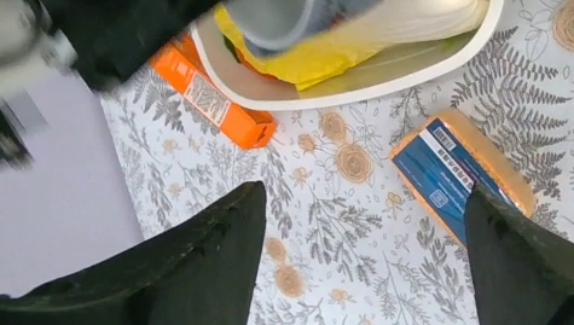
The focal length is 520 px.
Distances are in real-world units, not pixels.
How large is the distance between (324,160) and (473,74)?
178mm

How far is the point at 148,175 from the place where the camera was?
2.312ft

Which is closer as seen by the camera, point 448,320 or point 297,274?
point 448,320

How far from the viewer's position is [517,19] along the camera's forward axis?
0.364 meters

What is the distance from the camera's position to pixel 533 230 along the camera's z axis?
9.9cm

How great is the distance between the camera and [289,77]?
410 millimetres

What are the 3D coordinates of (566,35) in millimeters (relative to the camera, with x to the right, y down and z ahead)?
(203, -92, 346)

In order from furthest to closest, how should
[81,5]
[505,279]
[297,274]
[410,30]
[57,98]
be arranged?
[57,98]
[297,274]
[410,30]
[81,5]
[505,279]

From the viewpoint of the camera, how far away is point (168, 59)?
0.564 meters

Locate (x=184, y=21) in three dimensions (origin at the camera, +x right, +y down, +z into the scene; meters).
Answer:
(-0.042, -0.059, 0.221)

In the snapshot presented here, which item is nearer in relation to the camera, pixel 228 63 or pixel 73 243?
pixel 228 63

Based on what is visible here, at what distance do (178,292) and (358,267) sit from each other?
466 millimetres

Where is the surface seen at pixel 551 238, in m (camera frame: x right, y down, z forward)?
(0.051, 0.015, 0.095)

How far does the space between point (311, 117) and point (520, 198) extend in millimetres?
217

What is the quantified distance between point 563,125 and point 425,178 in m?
0.116

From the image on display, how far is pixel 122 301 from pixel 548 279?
6.1cm

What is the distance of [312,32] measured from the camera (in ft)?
0.787

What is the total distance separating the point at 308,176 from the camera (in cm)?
53.9

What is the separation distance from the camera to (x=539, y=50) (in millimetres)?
361

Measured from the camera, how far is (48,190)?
26.74 inches

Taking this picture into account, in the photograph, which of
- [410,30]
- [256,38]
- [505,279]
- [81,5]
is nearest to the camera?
[505,279]

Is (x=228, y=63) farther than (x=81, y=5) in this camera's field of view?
Yes

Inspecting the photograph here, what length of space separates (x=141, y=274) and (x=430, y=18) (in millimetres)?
276
